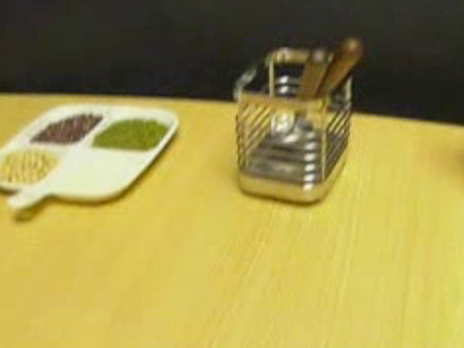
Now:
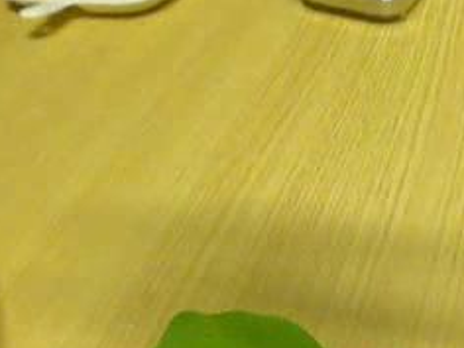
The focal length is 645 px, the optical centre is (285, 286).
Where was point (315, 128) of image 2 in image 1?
[257, 303]
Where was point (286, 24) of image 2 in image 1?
[228, 211]
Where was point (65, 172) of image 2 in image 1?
[65, 344]
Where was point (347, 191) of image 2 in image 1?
out of view
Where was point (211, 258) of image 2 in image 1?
out of view
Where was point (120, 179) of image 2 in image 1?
out of view
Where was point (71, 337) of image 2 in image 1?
out of view
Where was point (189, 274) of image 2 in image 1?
out of view
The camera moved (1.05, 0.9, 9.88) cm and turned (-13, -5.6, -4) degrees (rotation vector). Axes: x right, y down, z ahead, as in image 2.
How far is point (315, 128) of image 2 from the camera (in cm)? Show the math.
In image 1: (257, 303)
Lens distortion: too large to triangulate
Depth by eye: about 32.6 cm
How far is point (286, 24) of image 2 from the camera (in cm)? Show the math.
In image 1: (228, 211)
Lens distortion: too large to triangulate
Depth by eye: about 38.7 cm
